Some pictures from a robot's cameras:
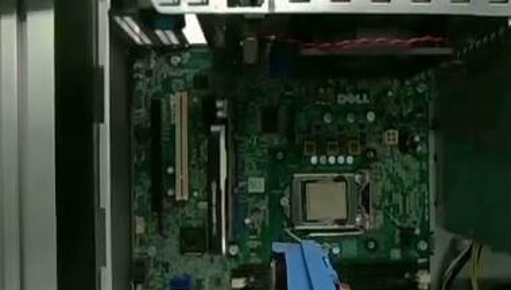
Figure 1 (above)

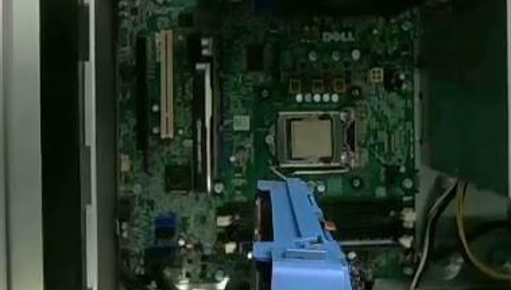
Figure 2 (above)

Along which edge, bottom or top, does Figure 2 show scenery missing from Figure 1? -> bottom
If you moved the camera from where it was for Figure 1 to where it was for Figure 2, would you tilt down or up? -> down
